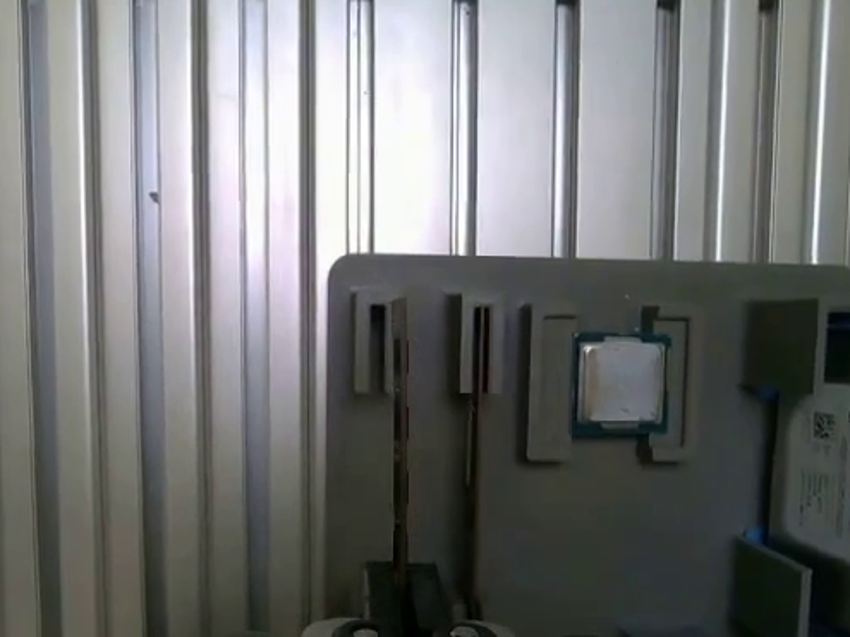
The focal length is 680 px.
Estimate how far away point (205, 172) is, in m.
0.251
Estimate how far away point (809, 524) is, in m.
0.236
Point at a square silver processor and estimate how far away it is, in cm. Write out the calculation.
Location: (619, 383)
Endpoints: (619, 425), (622, 337)
Span in pixels = √((622 - 619)² + (425 - 337)²) = 88 px
Physical span ≈ 3.2 cm
Depth = focal length × physical span / span in pixels = 680 × 3.2 / 88 = 24.7 cm
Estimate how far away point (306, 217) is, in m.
0.253
